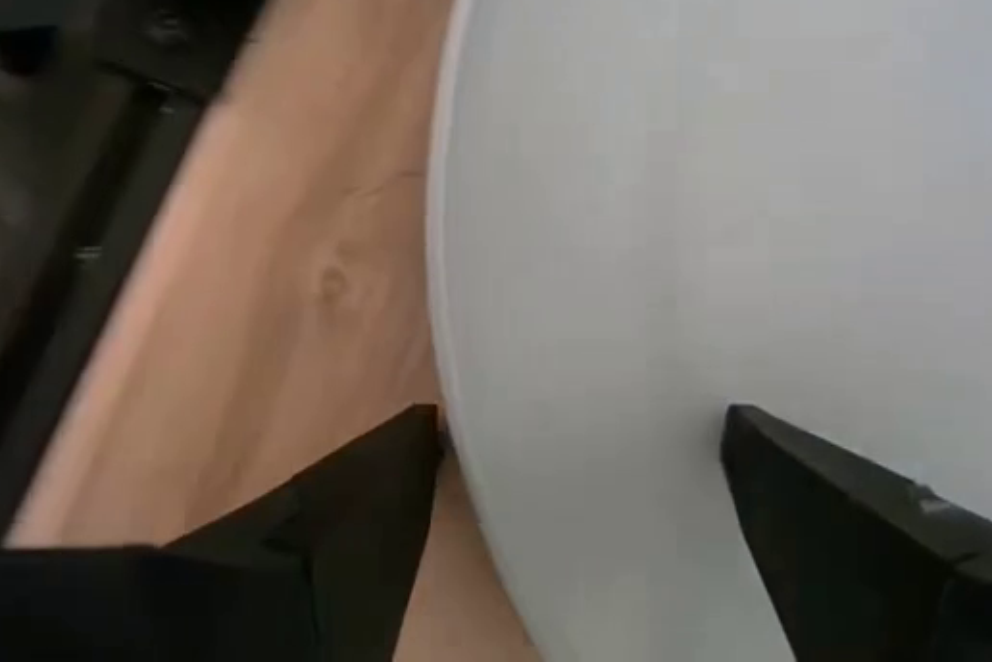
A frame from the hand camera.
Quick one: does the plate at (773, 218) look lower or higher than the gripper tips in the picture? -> higher
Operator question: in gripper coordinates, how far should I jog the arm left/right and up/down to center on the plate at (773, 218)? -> right: 3.5 cm and up: 3.3 cm
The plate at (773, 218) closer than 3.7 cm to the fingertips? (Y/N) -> N
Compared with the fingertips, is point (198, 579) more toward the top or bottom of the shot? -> bottom
